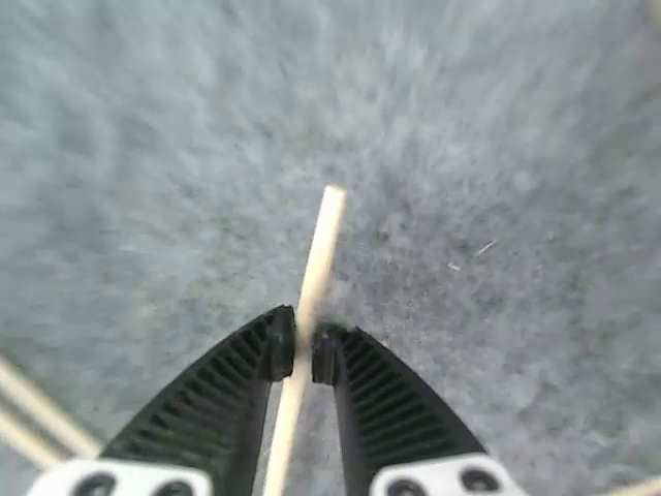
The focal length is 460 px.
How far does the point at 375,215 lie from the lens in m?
0.137

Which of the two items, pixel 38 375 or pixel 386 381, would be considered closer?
pixel 386 381

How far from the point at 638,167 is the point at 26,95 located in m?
0.170

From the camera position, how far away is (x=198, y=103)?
127 mm

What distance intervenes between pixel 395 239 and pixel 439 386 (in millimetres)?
53

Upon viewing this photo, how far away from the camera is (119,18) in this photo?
120 mm

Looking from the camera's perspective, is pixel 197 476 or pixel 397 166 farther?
pixel 397 166

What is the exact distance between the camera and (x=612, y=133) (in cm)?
12.7

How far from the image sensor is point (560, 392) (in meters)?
0.153

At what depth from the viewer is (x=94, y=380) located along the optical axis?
6.17 inches

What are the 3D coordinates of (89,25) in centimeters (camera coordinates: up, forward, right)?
(5.8, 12.1, -6.5)

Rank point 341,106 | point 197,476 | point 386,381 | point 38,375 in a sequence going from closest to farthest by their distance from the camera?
point 197,476 → point 386,381 → point 341,106 → point 38,375

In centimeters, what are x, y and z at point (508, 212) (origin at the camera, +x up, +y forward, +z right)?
(1.1, 13.5, 4.9)

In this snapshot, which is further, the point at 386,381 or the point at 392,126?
the point at 392,126

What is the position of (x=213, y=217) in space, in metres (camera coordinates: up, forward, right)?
(0.009, 0.138, -0.038)

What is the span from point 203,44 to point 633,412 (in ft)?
0.572

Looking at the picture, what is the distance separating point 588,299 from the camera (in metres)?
0.143

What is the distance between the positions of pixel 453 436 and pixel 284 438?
8.9 cm

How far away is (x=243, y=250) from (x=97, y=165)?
47mm

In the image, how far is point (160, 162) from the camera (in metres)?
0.133

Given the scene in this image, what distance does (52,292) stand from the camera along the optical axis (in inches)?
5.78

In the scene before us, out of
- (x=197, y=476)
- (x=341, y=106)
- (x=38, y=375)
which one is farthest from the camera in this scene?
(x=38, y=375)

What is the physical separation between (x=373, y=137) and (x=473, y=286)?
0.179 ft
